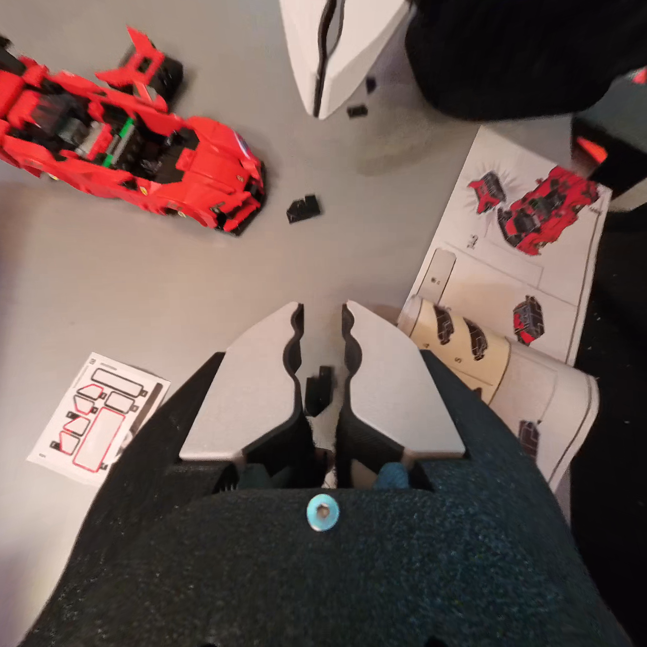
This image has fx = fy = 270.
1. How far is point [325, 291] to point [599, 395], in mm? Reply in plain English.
Looks like 203 millimeters.
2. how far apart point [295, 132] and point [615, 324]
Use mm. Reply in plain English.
It comes to 285 millimeters.
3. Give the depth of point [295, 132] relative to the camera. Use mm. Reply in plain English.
It's 220 millimeters away.
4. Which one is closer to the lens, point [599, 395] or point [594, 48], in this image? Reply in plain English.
Should be point [599, 395].
